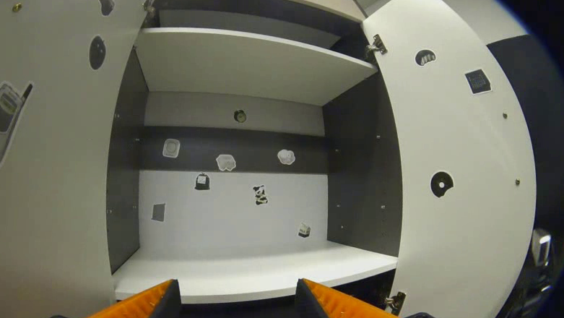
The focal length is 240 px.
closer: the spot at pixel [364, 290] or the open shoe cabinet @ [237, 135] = The spot at pixel [364, 290].
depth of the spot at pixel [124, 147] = 33 cm.
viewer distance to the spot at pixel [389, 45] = 39 cm.
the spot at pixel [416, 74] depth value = 34 cm.
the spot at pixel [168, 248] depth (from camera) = 44 cm.
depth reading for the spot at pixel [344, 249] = 48 cm.
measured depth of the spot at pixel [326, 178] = 62 cm.
